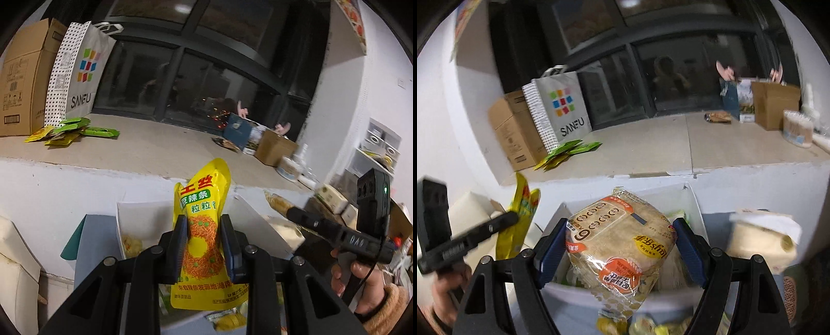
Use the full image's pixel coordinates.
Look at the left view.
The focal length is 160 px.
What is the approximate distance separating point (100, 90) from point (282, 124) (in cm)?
113.9

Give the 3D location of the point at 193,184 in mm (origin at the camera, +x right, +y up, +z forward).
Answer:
(-9, -5, 145)

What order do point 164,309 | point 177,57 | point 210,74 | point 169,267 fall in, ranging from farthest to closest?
point 210,74 → point 177,57 → point 164,309 → point 169,267

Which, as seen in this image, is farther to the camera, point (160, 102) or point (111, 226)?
point (160, 102)

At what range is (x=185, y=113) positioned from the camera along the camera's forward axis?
0.82 meters

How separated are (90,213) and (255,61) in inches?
41.69

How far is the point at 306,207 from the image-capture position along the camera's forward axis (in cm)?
66.2

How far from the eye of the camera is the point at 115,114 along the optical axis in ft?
2.21

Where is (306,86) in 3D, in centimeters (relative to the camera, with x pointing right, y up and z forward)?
(68.6, 62.1, 76.3)

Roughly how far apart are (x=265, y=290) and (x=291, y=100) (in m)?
1.15

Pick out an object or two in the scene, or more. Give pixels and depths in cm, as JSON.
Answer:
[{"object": "yellow snack pouch", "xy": [204, 232], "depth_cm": 11.4}]

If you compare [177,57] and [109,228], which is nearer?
[109,228]

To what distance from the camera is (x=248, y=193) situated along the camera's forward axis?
0.45 meters

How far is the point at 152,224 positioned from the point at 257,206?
348 mm

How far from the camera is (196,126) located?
86.9cm

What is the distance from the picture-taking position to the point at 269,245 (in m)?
0.31

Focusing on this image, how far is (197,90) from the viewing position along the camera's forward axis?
2.518 feet

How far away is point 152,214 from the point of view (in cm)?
28.6
